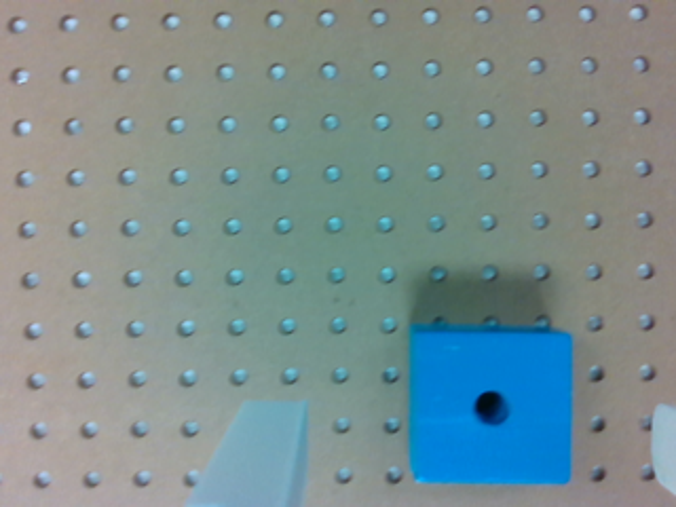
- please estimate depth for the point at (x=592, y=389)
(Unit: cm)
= 32.7
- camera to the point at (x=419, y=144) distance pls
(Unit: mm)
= 323
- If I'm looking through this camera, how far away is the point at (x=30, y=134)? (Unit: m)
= 0.323
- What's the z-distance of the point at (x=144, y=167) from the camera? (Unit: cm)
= 32.3
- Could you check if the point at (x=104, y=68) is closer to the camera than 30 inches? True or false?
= true
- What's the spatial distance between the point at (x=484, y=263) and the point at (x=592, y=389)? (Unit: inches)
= 3.3
